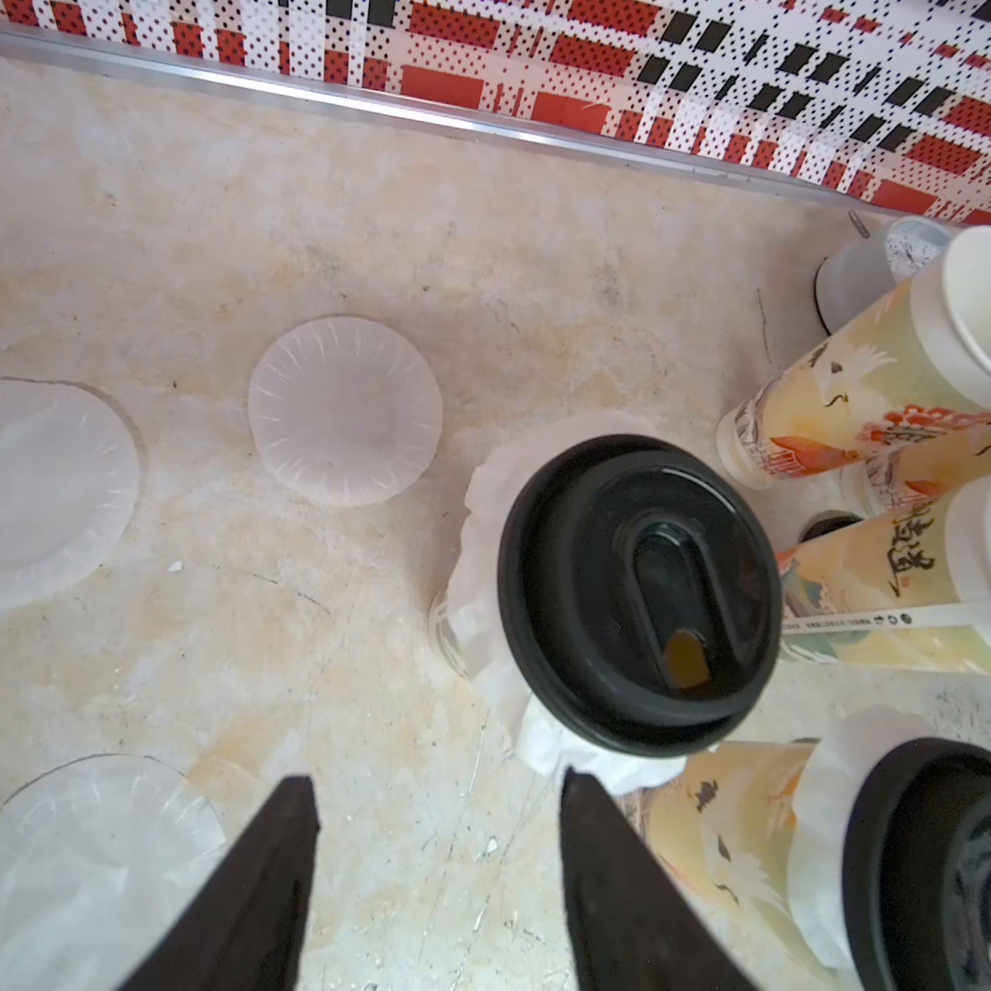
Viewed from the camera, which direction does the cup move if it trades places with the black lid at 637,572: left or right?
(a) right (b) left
(b)
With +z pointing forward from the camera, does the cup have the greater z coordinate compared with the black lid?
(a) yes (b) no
(a)
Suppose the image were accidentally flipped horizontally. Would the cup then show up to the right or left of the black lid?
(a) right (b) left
(b)
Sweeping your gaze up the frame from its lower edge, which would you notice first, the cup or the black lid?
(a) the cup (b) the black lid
(b)
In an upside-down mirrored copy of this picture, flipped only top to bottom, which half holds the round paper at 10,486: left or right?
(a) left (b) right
(a)
